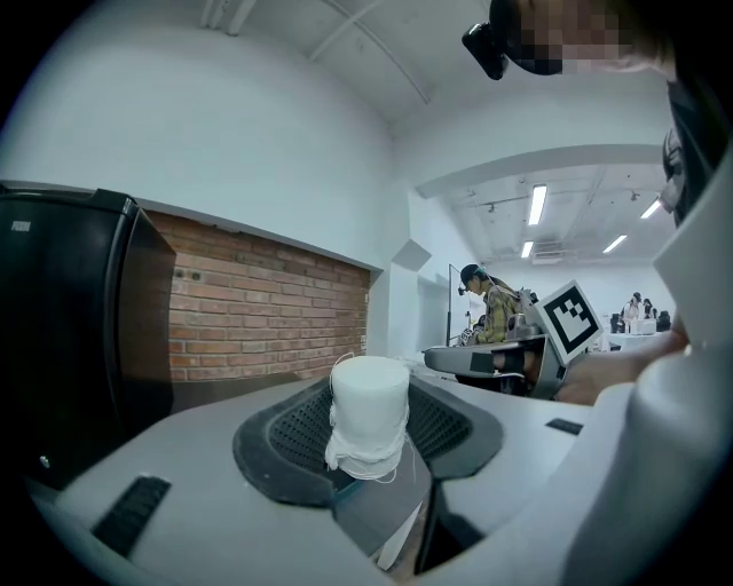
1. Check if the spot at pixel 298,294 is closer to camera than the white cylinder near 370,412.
no
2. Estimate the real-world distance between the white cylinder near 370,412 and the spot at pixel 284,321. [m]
0.856
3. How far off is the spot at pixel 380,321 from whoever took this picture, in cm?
120.8
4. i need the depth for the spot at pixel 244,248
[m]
0.692
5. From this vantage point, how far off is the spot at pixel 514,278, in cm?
393.6
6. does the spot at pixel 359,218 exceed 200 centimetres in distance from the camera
no
